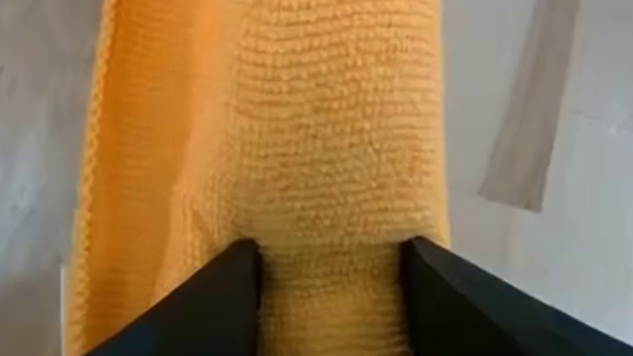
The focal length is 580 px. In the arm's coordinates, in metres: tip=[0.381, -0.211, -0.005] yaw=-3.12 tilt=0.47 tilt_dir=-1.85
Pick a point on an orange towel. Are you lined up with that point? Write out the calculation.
Orange towel: at (293, 71)
Spot straight below the gripper: (324, 265)
Error right in the image ≈ -0.008 m
Error up in the image ≈ 0.034 m
Image right, in the arm's axes = (cos(yaw), sin(yaw)) = (cos(-3.12), sin(-3.12)) = (-1.000, -0.022)
Image up, in the arm's axes = (-sin(yaw), cos(yaw)) = (0.022, -1.000)
Move = error right × image right + error up × image up = -0.008 × (-1.000, -0.022) + 0.034 × (0.022, -1.000) = (0.009, -0.034) m
Goal = tip + move = (0.381, -0.211) + (0.009, -0.034) = (0.390, -0.245) m
Length of the move = √(0.009² + (-0.034)²) = 0.035 m
Lined up (within 0.02 m)? 0.035 ≥ 0.02, so no
